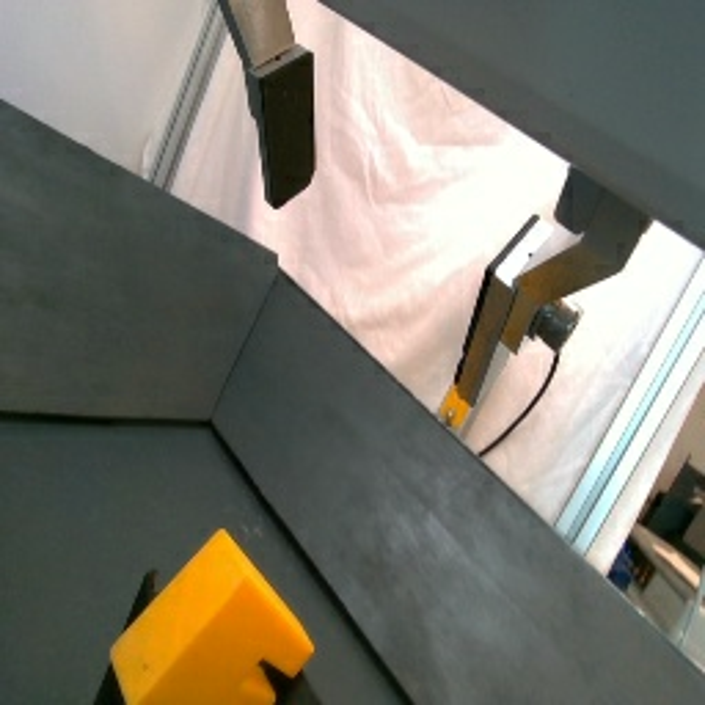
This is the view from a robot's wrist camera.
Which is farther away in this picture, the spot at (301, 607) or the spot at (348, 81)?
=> the spot at (348, 81)
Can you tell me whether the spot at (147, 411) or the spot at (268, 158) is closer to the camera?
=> the spot at (268, 158)
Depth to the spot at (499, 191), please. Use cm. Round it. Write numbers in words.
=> sixty-six centimetres
